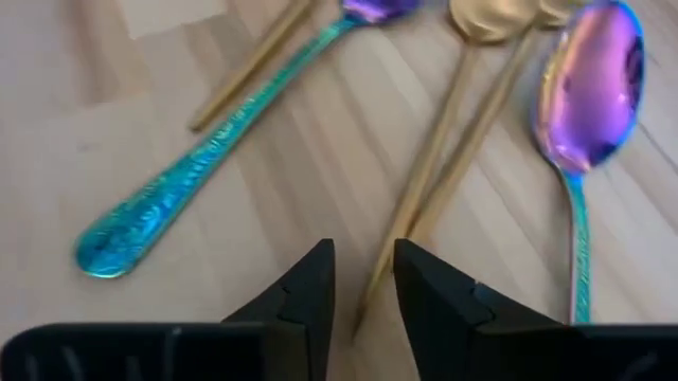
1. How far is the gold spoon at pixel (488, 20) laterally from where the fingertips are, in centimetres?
Something like 6.1 centimetres to the right.
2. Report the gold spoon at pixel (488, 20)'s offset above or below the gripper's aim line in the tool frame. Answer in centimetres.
The up/down offset of the gold spoon at pixel (488, 20) from the tool axis, in gripper coordinates, is 7.5 centimetres up.
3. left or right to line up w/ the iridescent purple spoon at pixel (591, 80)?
It's right for the iridescent purple spoon at pixel (591, 80).
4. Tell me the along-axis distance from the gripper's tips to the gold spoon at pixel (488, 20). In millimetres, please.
About 82 millimetres along the axis.
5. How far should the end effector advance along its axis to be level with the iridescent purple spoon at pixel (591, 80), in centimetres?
3.9 centimetres in the pointing direction.
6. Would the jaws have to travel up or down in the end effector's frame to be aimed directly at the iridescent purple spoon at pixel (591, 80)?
In the tool frame, pointing straight at the iridescent purple spoon at pixel (591, 80) requires the gripper to move up.
